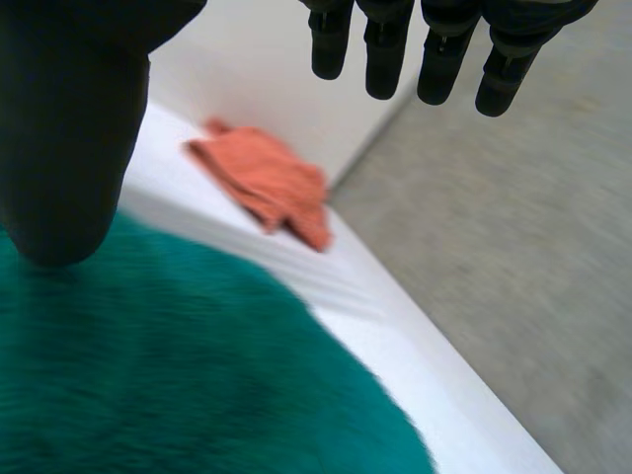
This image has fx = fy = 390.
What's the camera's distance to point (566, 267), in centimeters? The camera is 54.7 centimeters from point (566, 267).
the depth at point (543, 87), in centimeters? It's roughly 64.7 centimeters from the lens.
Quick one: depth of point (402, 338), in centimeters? It's roughly 48.2 centimeters from the lens.
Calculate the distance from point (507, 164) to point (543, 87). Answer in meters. Roughly 0.143 meters.
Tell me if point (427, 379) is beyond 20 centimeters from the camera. yep
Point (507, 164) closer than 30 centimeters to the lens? nope
